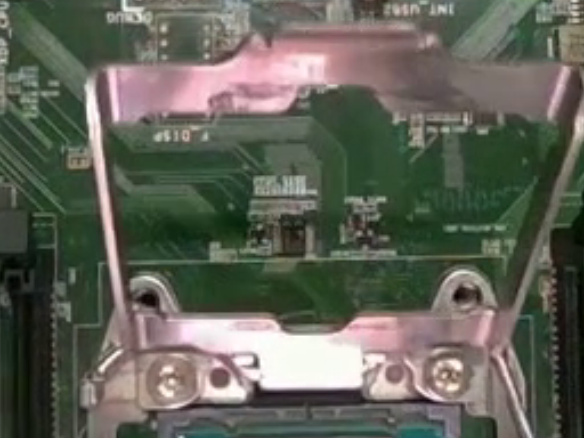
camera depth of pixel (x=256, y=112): 15.9 cm
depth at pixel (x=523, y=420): 15.8 cm
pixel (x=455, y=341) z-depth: 15.8 cm
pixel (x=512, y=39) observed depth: 16.2 cm
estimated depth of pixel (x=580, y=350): 16.0 cm
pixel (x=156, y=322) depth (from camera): 15.6 cm
